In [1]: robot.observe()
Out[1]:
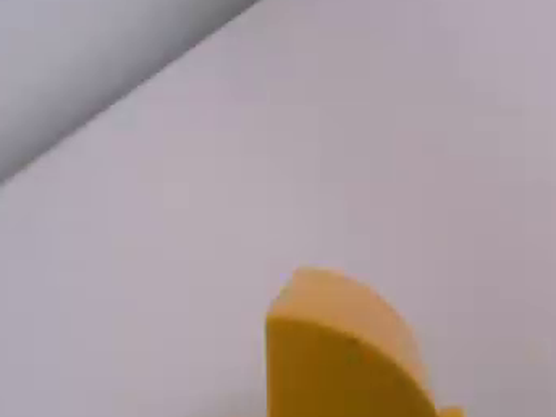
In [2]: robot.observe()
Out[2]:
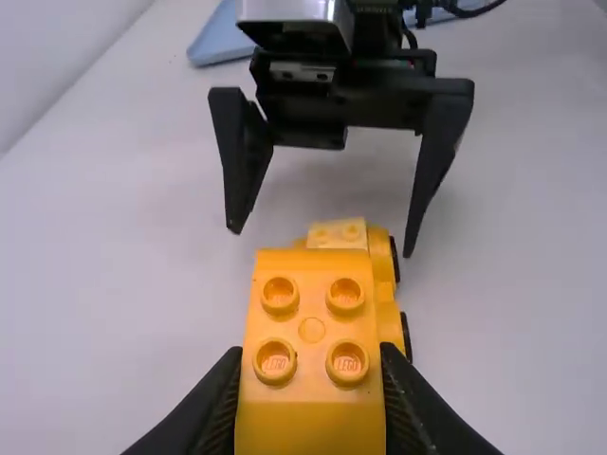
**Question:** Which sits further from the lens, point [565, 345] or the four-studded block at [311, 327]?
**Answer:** point [565, 345]

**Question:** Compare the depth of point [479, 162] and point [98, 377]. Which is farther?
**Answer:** point [479, 162]

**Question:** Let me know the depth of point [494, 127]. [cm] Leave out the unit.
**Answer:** 28.3

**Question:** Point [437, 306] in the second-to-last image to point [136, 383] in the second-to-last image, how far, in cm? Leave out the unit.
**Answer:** 15.4

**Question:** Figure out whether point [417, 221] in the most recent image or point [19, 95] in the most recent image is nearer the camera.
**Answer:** point [417, 221] in the most recent image

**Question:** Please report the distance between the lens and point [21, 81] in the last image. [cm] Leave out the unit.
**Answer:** 49.6

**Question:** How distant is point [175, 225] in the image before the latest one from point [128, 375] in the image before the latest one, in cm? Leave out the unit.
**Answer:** 7.8

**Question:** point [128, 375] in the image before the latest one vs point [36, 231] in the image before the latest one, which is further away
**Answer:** point [36, 231] in the image before the latest one

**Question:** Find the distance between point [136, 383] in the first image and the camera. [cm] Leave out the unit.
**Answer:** 31.5

